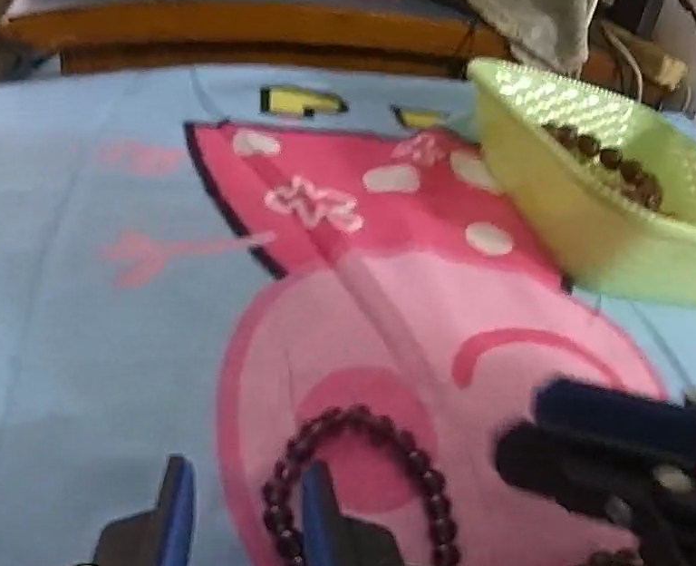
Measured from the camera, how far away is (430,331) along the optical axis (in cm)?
19.4

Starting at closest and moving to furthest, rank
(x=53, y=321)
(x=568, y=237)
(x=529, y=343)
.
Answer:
1. (x=53, y=321)
2. (x=529, y=343)
3. (x=568, y=237)

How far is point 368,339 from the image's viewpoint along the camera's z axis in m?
0.184

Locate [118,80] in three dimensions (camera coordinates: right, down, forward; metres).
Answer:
(-0.142, -0.135, 0.323)

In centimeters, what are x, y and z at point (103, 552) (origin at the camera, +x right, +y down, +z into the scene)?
(-4.0, 4.5, 7.9)

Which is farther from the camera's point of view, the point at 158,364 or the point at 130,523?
the point at 158,364

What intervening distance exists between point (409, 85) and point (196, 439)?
0.336 meters

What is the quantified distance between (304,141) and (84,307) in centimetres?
16.1

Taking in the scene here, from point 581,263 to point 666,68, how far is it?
0.443 meters

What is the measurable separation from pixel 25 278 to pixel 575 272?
226 millimetres

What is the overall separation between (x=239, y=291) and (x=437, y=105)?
0.828 feet

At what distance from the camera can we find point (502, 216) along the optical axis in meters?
0.270

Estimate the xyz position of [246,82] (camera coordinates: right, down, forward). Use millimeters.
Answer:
(-61, -131, 344)

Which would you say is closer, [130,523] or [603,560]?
[130,523]

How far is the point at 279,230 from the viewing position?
221mm

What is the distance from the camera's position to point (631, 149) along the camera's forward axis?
1.165ft

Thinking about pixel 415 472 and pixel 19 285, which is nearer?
pixel 415 472

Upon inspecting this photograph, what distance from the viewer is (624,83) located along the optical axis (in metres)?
0.530

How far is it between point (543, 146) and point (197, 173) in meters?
0.155

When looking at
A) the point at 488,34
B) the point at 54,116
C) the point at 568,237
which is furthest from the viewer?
the point at 488,34

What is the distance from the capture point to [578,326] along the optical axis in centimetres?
21.7

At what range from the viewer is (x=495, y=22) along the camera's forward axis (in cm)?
46.0

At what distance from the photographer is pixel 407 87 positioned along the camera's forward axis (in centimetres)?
40.0
